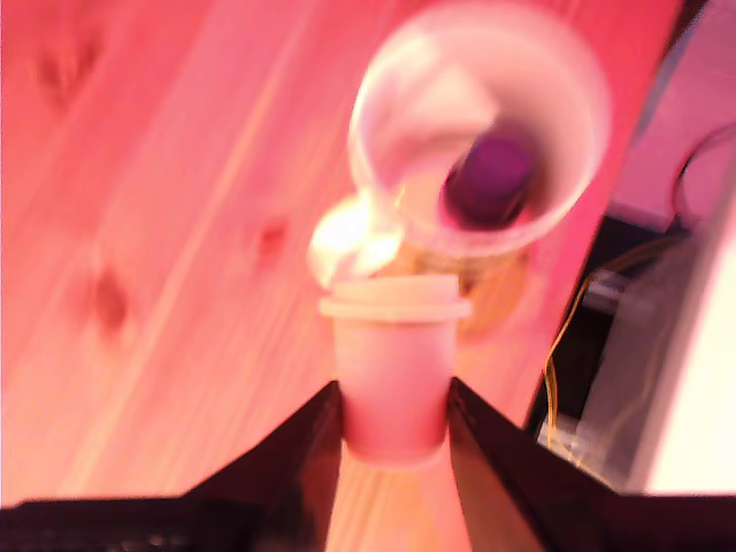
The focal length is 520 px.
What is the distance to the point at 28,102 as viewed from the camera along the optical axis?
28.1 cm

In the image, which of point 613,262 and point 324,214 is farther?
point 613,262

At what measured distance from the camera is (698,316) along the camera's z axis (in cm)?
22.3

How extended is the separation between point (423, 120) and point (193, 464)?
0.185 m

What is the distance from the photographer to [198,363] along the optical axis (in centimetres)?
24.7

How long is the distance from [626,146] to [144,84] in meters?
0.247

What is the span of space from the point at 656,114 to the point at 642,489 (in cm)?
101.1

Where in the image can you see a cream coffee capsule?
(395, 357)

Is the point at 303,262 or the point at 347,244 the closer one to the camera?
the point at 347,244

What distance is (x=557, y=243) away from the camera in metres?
0.244

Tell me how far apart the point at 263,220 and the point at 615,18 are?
20.3cm

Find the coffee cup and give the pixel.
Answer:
(552, 173)

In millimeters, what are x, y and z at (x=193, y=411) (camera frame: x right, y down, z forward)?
(-83, 61, 243)

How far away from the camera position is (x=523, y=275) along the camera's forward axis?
0.796 ft

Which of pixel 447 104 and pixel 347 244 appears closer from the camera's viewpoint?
pixel 347 244

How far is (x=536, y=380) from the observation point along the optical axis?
23.3 cm

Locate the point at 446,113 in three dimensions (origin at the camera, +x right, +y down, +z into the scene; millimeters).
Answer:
(32, -72, 222)

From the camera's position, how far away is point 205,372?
246mm

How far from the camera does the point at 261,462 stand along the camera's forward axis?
0.088 m
